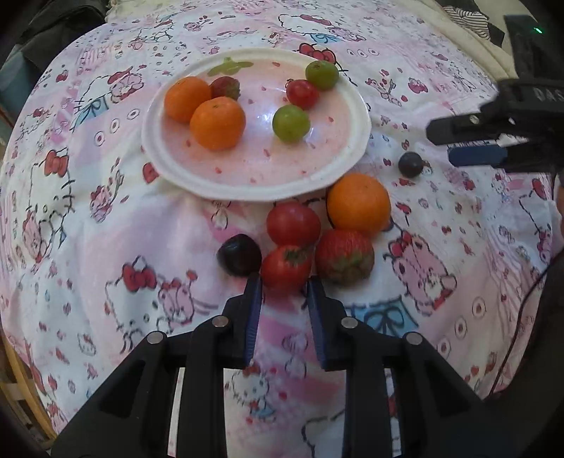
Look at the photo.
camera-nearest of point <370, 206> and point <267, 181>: Point <370, 206>.
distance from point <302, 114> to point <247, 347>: 16.2 centimetres.
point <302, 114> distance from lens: 15.7 centimetres.
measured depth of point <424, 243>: 13.8 centimetres.
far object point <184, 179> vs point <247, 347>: Point <184, 179>.
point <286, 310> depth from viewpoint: 12.0 centimetres.
